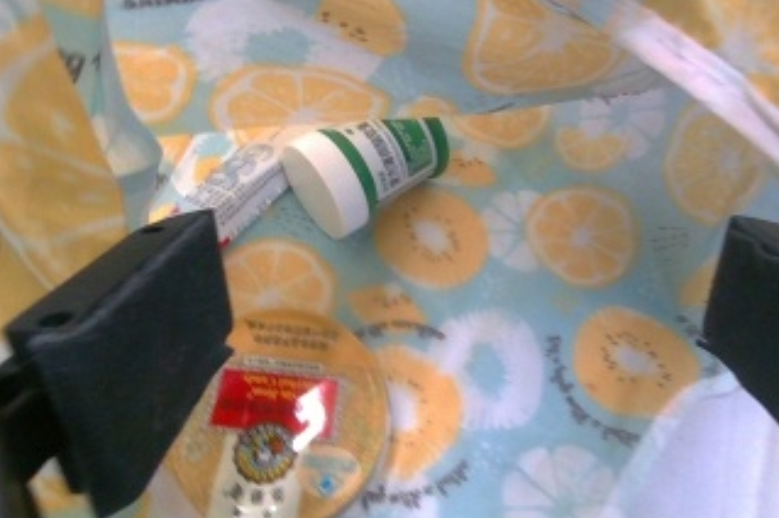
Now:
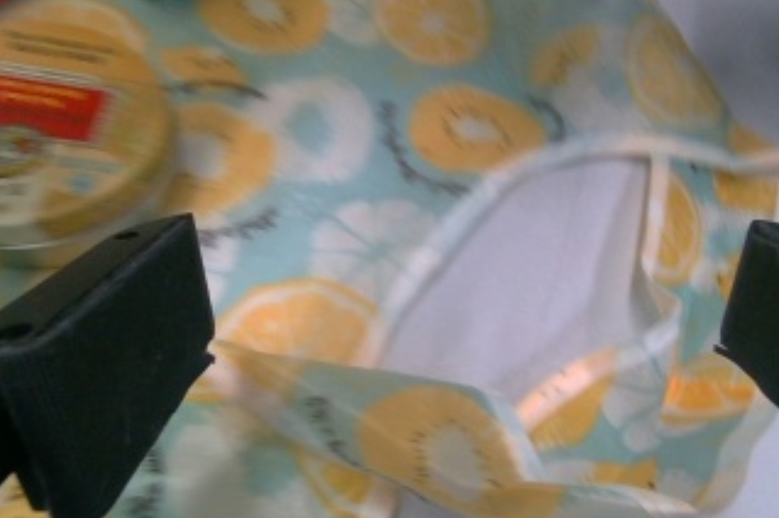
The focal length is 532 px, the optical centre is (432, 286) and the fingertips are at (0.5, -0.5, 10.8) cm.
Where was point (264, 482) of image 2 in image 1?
out of view
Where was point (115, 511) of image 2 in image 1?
out of view
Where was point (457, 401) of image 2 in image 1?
out of view
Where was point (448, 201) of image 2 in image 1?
[622, 452]
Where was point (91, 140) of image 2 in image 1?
[327, 435]
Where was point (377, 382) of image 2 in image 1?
out of view
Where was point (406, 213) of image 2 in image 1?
[583, 463]
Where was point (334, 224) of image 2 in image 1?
[519, 475]
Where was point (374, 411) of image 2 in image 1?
out of view
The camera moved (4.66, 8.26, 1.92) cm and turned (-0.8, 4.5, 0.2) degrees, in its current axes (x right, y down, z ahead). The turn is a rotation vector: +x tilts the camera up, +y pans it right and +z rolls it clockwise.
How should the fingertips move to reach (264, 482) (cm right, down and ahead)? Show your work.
In image 1: out of view, so can't triangulate
Estimated depth ≈ 12.3 cm
Right of the camera = (x - centre x) · depth / focal length = (264 - 432) · 12.3 / 532 = -3.9 cm
Down from the camera = (y - centre y) · depth / focal length = (482 - 286) · 12.3 / 532 = 4.5 cm
From the fingertips = (right, down, depth) - fingertips = (-3.9, 4.5, 12.3) - (0.5, -0.5, 10.8) = (-4.4, 5.0, 1.5) cm
Would the fingertips close on that exact spot? no
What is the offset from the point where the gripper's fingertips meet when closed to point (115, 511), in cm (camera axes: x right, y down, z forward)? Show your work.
In image 1: out of view, so can't triangulate
Estimated depth ≈ 11.7 cm
Right of the camera = (x - centre x) · depth / focal length = (115 - 432) · 11.7 / 532 = -7.0 cm
Down from the camera = (y - centre y) · depth / focal length = (511 - 286) · 11.7 / 532 = 4.9 cm
From the fingertips = (right, down, depth) - fingertips = (-7.0, 4.9, 11.7) - (0.5, -0.5, 10.8) = (-7.5, 5.4, 0.9) cm
Would the fingertips close on that exact spot? no
